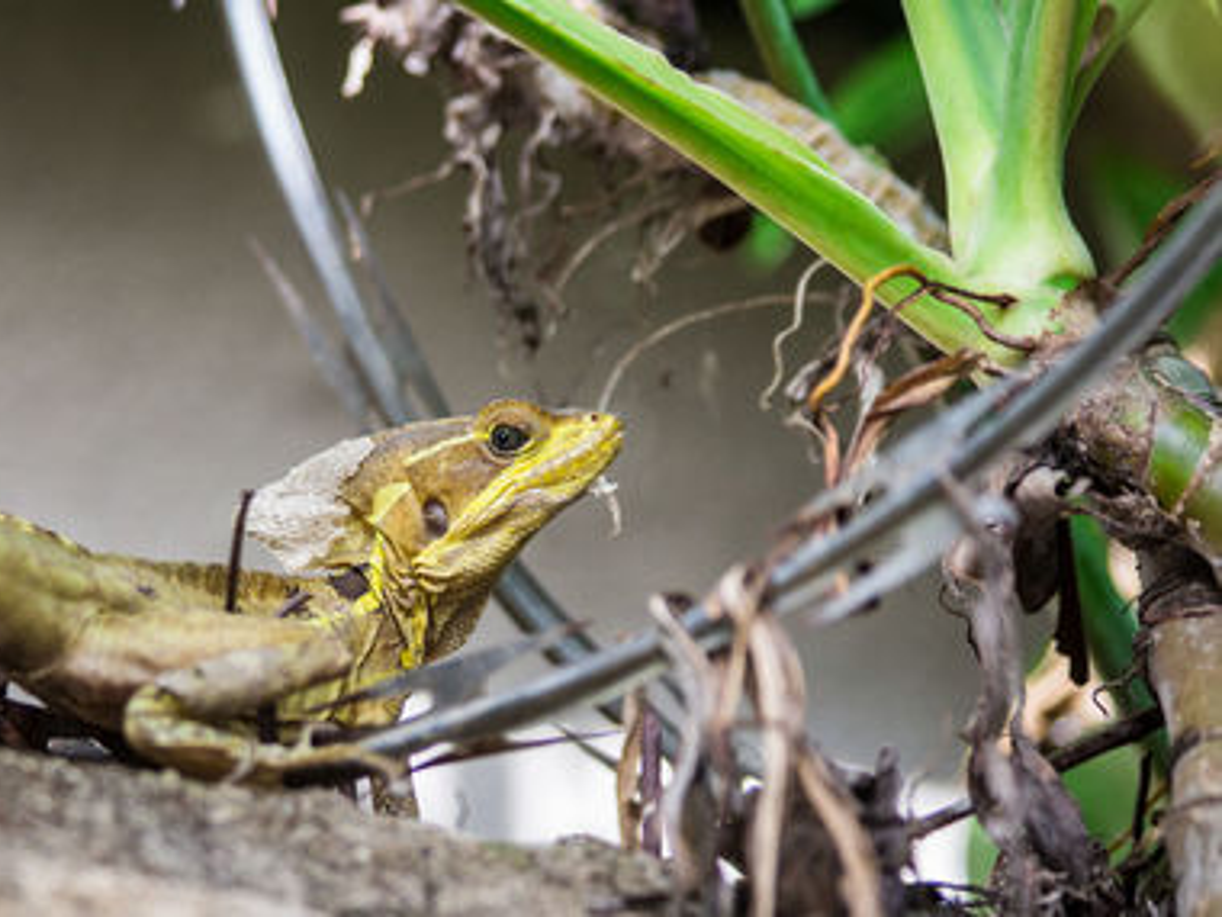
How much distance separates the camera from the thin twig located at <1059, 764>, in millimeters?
Roughly 312mm from the viewpoint.

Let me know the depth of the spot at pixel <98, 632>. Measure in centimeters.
Its depth is about 28.7cm.

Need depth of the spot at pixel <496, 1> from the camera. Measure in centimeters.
It's about 32.6cm away.

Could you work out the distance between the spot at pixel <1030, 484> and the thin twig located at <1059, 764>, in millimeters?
Around 42mm, point to point.

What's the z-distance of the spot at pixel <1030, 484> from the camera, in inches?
About 13.0in.

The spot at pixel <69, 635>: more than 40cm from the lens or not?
No

